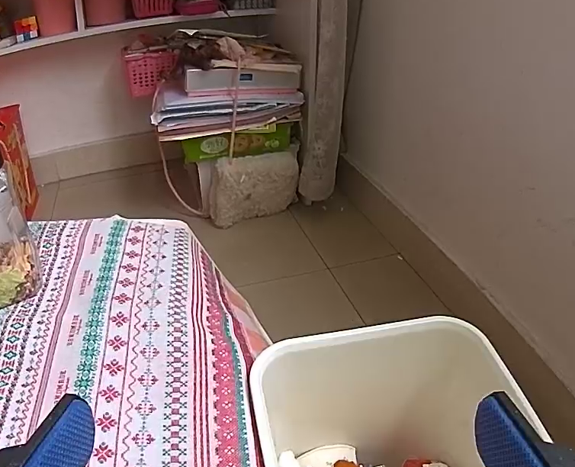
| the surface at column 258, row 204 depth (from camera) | 107 centimetres |
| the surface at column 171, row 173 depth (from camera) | 109 centimetres |
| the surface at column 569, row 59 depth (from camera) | 50 centimetres |
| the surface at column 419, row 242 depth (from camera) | 91 centimetres |
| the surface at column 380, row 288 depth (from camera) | 90 centimetres |
